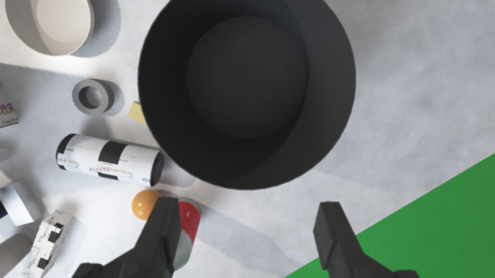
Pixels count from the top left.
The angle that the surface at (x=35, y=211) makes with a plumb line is 0 degrees.
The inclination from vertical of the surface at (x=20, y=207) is 89 degrees.
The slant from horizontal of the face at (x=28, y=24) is 47 degrees.
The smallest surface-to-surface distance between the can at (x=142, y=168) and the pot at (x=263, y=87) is 67 mm.
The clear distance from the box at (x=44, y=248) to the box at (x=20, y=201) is 15 mm.
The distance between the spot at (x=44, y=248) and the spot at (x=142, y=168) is 221 mm.
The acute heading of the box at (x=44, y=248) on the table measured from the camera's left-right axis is 62 degrees.
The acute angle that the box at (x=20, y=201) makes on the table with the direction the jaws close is 71 degrees.
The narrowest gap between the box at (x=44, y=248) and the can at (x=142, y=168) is 94 mm.
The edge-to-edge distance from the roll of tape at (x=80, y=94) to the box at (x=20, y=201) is 158 mm.
